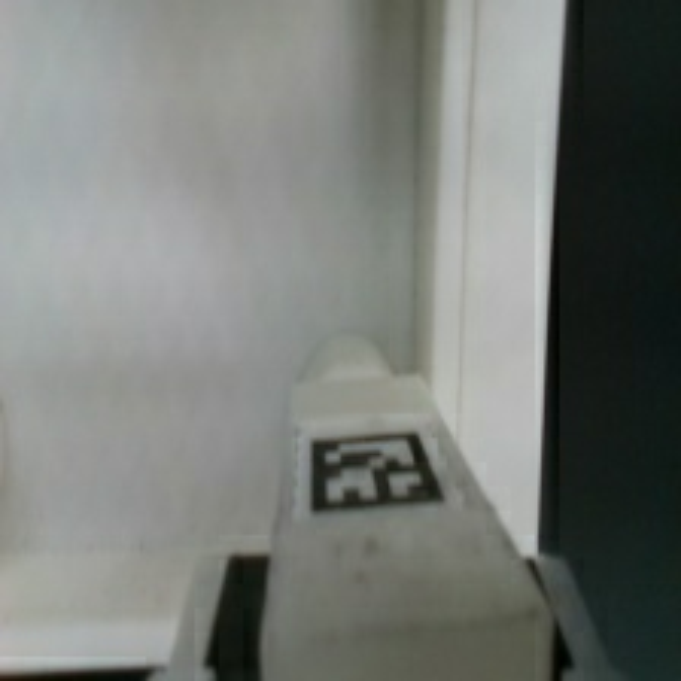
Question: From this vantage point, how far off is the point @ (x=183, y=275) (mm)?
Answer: 136 millimeters

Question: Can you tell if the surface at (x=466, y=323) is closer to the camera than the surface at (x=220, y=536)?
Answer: yes

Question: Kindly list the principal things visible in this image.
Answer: Pale block, black-and-white marker, gripper jaws, whitish surface, pale raised edge, dark area

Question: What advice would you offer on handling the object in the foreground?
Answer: Grip it by its sides, leaving the marker uncovered

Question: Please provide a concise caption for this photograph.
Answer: Pale block with a square marker between gripper jaws

